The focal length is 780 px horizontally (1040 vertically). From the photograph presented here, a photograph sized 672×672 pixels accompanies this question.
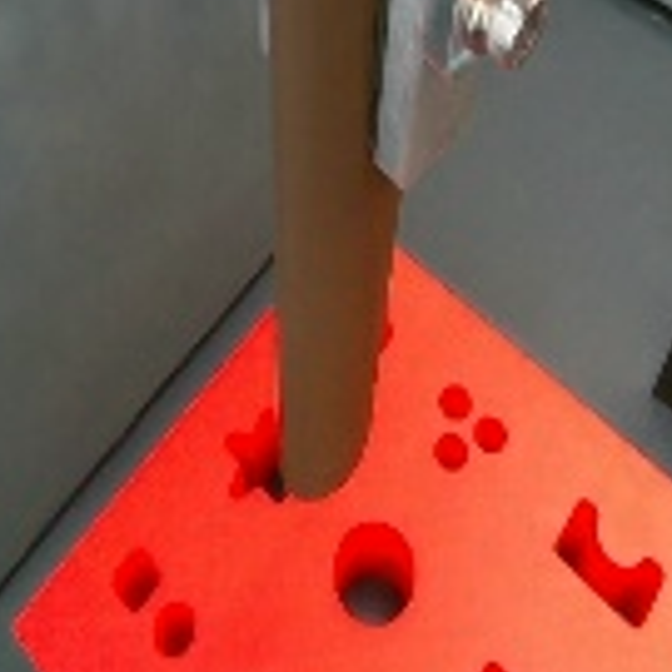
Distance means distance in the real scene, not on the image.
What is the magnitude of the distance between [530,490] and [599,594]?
4.8 centimetres

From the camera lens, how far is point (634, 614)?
0.358m

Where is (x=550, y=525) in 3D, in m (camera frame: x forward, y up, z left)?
(0.350, -0.061, -0.093)

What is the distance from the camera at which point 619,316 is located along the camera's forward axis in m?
0.458

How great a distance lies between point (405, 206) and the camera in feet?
1.624

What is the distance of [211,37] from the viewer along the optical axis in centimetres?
44.0

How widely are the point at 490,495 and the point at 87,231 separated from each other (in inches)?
8.89

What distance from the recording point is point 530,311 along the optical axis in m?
0.461

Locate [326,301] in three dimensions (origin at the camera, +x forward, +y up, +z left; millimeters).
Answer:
(163, 6, 2)

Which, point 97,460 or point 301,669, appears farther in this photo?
point 97,460

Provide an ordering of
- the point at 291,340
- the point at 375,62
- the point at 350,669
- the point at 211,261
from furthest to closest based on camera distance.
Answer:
the point at 211,261
the point at 350,669
the point at 291,340
the point at 375,62

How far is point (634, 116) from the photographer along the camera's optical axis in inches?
20.68

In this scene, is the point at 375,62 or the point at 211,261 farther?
the point at 211,261

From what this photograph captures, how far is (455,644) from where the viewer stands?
0.329 m

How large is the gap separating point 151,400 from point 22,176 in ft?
0.377

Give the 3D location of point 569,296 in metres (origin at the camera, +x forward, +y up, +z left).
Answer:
(0.465, 0.018, -0.138)

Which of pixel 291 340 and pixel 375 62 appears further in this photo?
pixel 291 340

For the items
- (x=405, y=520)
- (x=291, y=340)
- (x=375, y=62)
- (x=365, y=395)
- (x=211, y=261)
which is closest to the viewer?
(x=375, y=62)

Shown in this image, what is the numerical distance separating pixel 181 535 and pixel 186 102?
185 mm

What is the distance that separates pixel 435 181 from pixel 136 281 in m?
0.198

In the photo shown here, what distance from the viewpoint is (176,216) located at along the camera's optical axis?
43.2cm

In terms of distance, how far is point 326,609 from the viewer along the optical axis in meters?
0.336

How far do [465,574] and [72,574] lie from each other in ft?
0.557
